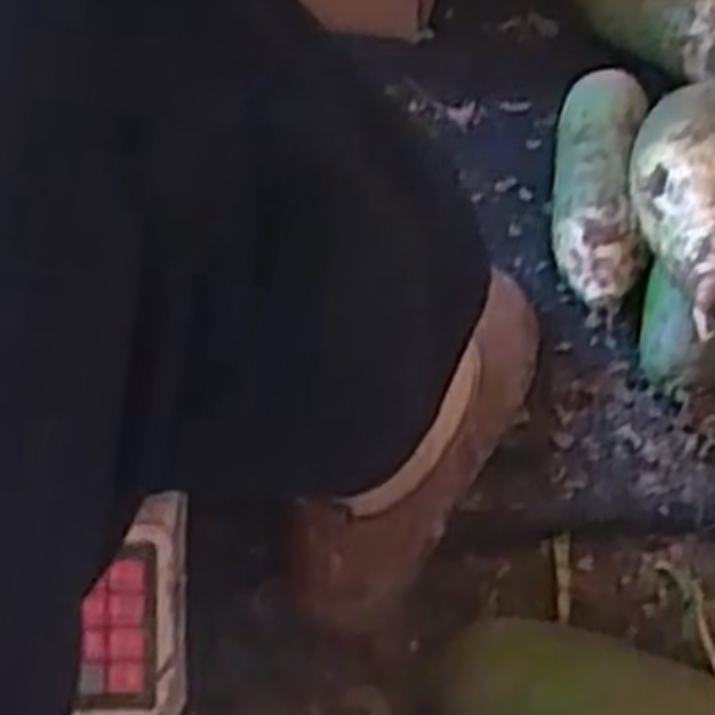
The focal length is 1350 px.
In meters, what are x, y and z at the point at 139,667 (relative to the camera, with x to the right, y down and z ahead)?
(-0.100, 0.143, 0.624)

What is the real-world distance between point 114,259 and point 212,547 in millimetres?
417

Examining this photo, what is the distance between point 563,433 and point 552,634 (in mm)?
161

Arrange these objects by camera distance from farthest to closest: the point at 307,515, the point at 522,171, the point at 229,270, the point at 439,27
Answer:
the point at 439,27 > the point at 522,171 > the point at 307,515 > the point at 229,270

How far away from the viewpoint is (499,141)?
862mm

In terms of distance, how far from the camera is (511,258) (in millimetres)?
813

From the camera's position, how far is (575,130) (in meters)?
0.806

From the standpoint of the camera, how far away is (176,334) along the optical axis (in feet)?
1.107

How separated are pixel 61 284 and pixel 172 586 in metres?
0.368

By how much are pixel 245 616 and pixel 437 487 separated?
0.412ft

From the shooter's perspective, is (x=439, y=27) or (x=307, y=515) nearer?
(x=307, y=515)

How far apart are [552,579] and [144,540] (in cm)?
20.3

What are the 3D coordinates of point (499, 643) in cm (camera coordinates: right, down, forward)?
(6.4, 12.9, 60.6)

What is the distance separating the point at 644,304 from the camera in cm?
72.6

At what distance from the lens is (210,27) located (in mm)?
302

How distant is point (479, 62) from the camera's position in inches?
35.69

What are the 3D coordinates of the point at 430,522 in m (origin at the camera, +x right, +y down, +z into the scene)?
(0.035, 0.080, 0.652)

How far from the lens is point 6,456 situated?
0.295 metres

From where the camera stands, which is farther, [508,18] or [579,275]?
[508,18]

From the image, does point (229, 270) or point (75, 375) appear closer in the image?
point (75, 375)

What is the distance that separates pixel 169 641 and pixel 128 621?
0.021 m

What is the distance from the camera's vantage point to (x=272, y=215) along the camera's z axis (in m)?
0.337

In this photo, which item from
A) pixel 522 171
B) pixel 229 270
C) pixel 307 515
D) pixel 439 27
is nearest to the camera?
pixel 229 270
